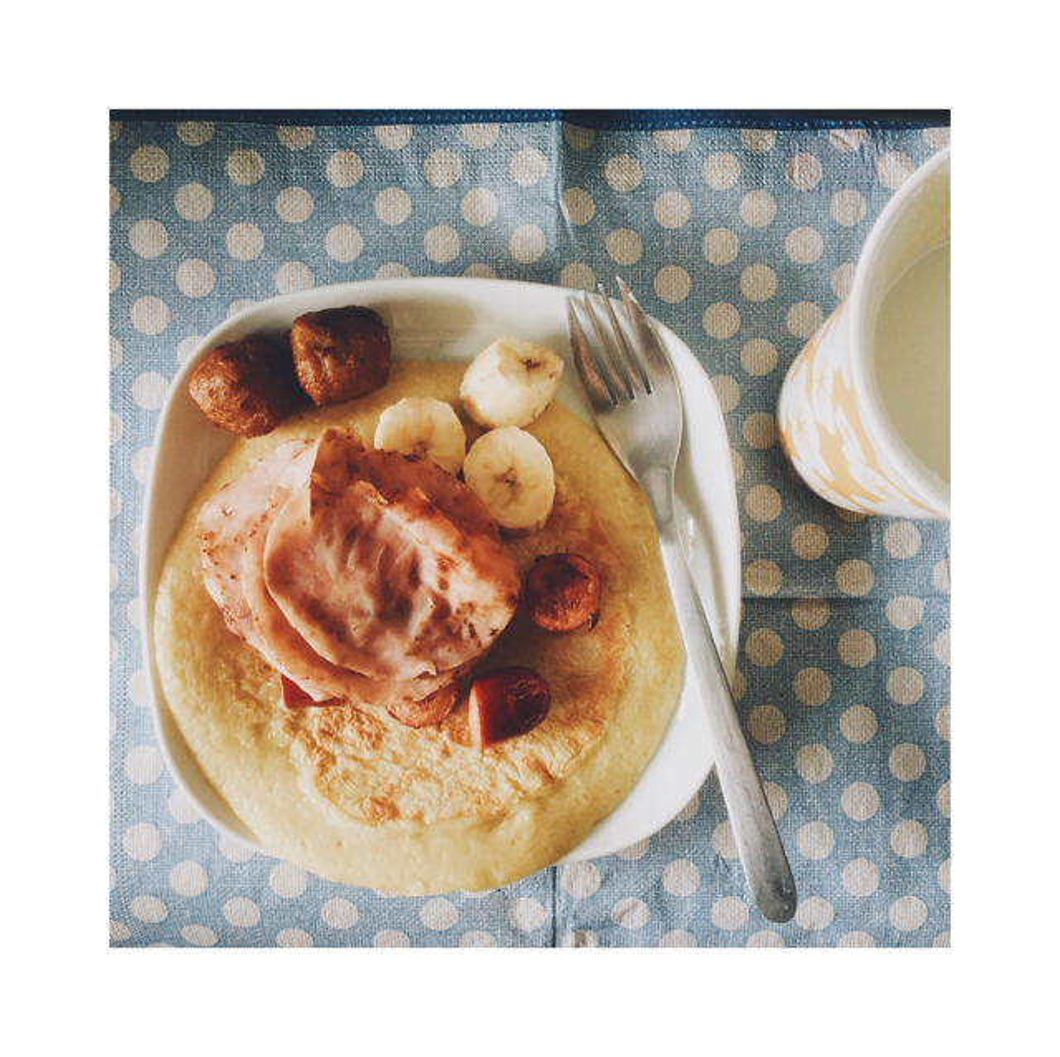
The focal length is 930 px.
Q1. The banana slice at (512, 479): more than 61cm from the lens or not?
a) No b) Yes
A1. a

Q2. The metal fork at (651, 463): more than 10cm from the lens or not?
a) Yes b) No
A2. a

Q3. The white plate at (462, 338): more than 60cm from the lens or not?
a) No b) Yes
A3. a

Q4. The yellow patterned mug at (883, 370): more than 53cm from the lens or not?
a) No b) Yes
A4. a

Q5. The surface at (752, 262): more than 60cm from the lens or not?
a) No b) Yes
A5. a

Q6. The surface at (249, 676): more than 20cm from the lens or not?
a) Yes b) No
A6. a

